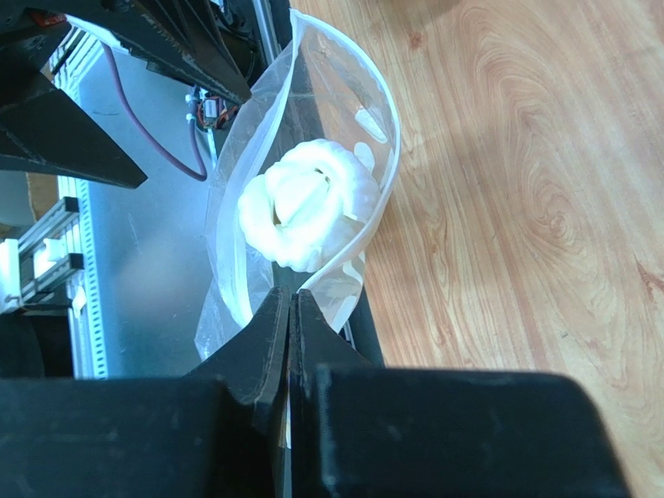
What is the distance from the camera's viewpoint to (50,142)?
21.4cm

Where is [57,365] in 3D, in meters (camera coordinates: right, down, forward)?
(-0.534, 0.227, 0.814)

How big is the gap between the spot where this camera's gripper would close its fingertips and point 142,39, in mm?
111

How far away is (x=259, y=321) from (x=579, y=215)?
0.931 ft

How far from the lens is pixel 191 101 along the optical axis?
0.579m

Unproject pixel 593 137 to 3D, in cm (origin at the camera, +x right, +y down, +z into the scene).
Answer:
(17.6, -7.6, 31.9)

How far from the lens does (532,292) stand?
0.335 m

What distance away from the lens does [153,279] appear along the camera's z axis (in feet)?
2.045

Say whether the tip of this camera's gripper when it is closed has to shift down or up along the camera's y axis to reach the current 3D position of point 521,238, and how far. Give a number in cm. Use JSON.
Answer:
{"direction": "up", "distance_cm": 2.4}

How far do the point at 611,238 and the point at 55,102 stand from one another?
350mm

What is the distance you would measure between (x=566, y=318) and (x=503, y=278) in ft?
0.161

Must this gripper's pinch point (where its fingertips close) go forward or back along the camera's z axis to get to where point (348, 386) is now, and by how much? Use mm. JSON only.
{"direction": "back", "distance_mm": 113}

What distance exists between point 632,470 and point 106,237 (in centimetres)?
72.4

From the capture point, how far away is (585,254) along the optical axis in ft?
1.043

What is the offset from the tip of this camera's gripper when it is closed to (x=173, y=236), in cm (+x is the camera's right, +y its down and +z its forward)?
(-20.3, -3.4, 44.9)

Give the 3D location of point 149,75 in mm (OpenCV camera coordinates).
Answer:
(-282, -269, 661)

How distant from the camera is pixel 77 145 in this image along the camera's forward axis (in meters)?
0.227

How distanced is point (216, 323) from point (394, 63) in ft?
1.143

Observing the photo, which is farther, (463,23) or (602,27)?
(463,23)

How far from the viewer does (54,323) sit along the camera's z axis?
2.725 feet

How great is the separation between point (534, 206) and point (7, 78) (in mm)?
337

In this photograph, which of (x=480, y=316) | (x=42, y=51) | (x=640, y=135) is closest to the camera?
(x=42, y=51)

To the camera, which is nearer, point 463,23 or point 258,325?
point 258,325

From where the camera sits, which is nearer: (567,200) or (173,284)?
(567,200)

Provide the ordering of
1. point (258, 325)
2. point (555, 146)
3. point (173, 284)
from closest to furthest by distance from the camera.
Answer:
point (258, 325)
point (555, 146)
point (173, 284)

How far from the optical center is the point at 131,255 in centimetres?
66.5

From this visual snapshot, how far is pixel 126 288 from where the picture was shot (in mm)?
668
